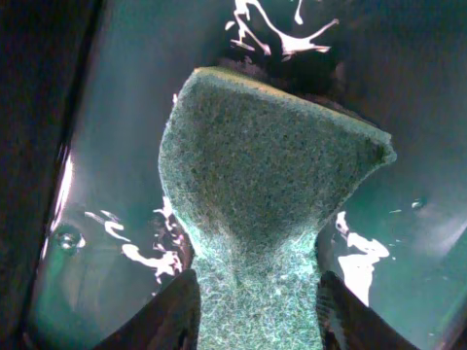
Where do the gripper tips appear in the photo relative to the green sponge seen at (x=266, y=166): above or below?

Below

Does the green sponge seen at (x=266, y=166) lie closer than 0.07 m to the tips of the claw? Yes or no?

Yes

